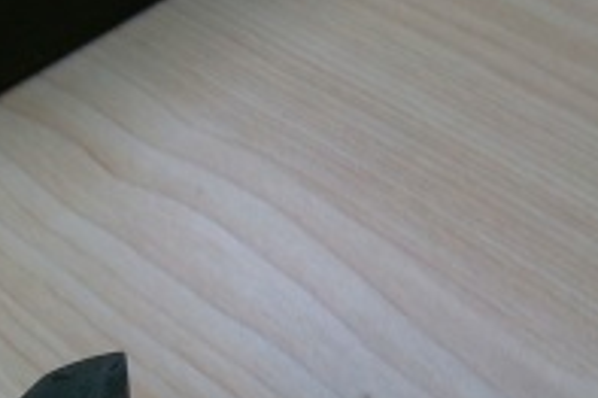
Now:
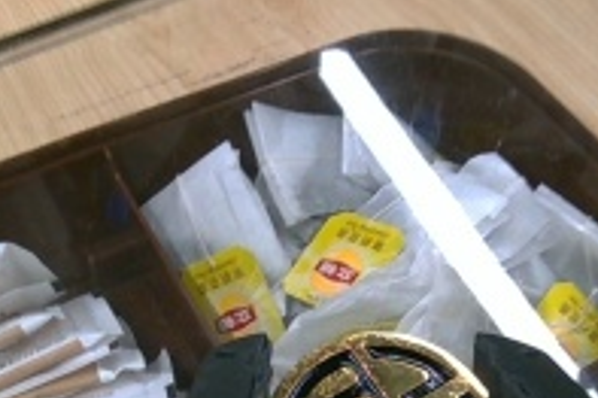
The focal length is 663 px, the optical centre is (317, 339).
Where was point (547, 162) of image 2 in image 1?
out of view
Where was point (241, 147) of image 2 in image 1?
out of view
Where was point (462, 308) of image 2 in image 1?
out of view
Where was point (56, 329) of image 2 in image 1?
out of view
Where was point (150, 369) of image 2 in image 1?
out of view
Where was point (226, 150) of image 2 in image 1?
out of view
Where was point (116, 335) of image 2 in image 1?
out of view
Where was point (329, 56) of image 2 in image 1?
out of view
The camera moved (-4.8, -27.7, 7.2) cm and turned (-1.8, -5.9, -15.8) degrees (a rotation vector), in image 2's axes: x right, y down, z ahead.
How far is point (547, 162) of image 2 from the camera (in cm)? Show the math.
Match in image 1: out of view, so can't triangulate
Depth ≈ 20.9 cm
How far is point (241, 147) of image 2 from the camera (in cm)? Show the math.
Match in image 1: out of view, so can't triangulate
Depth ≈ 20.5 cm
